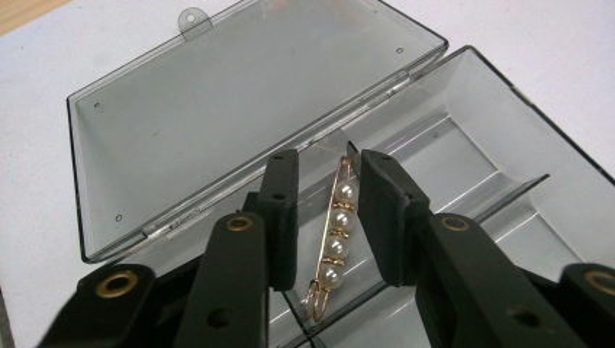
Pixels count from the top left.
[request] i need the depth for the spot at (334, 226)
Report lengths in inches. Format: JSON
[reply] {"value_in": 6.0}
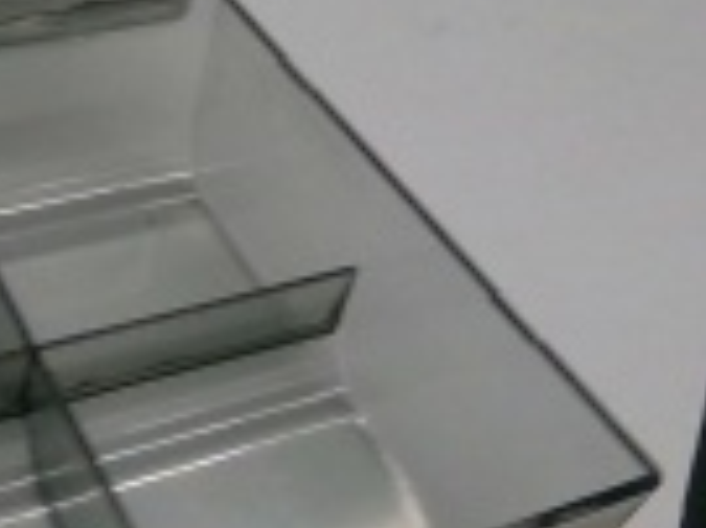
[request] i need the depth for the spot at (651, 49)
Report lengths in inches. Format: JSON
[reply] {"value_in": 13.3}
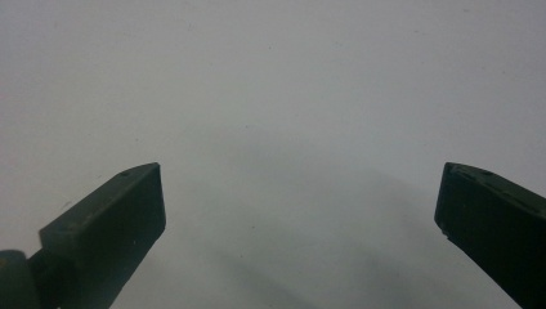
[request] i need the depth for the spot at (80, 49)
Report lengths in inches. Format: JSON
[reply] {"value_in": 8.9}
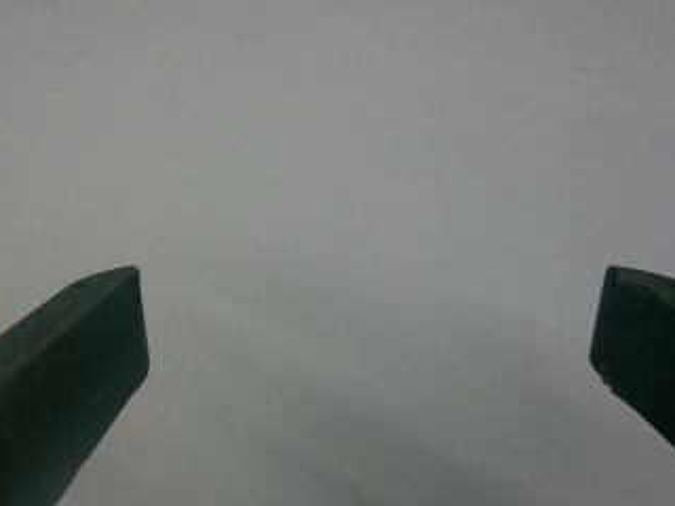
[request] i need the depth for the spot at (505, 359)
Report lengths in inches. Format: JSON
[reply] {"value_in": 6.2}
